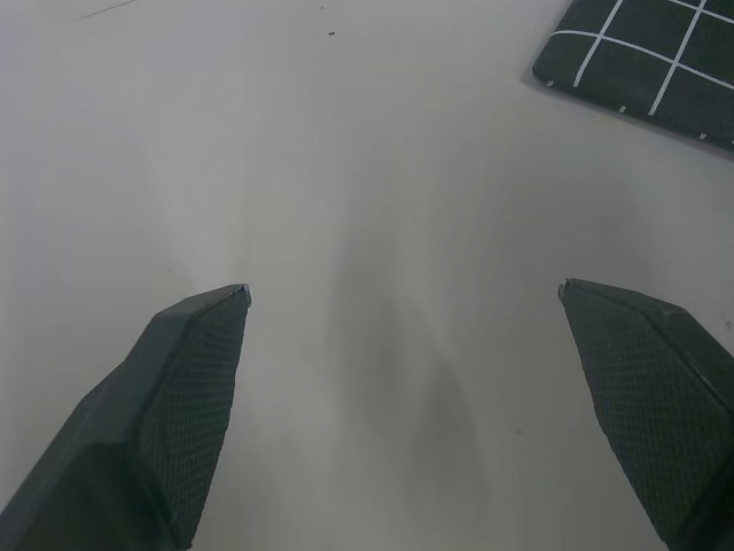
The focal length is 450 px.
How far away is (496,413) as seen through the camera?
13.0 centimetres

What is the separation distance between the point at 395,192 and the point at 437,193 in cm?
1.6

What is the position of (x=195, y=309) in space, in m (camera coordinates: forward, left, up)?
(0.075, 0.029, -0.005)

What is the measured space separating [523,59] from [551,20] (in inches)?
1.52

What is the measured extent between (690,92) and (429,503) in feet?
0.655

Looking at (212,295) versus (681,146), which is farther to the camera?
(681,146)

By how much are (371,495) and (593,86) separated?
0.190 metres

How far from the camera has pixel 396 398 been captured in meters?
0.134

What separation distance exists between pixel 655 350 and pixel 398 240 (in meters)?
0.101

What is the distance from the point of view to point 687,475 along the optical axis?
62mm

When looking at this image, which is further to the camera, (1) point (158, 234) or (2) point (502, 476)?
(1) point (158, 234)

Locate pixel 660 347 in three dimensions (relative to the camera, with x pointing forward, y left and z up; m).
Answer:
(0.068, -0.045, -0.011)

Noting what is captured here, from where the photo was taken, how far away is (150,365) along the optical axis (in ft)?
0.206

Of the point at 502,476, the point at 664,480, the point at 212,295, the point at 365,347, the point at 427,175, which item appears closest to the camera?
the point at 664,480

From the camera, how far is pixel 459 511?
0.382 ft

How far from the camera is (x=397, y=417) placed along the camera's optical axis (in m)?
0.132

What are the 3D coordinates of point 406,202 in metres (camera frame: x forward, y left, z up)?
(0.170, -0.015, 0.028)

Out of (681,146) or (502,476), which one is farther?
(681,146)

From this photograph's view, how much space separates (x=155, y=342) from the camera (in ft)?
0.220

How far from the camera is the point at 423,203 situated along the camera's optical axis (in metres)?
0.169

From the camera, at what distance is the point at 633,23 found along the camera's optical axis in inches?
8.16

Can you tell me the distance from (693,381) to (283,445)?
0.100 metres

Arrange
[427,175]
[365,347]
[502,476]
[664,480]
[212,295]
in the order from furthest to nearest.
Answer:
[427,175], [365,347], [502,476], [212,295], [664,480]
